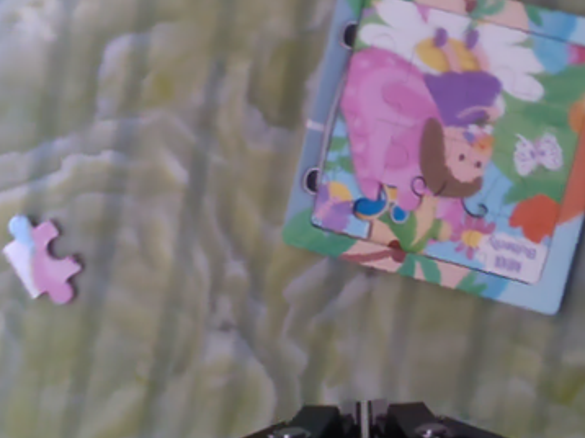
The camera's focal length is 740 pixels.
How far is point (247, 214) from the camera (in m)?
0.384
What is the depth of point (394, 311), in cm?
38.6
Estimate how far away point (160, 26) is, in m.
0.378
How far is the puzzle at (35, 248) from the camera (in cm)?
38.5
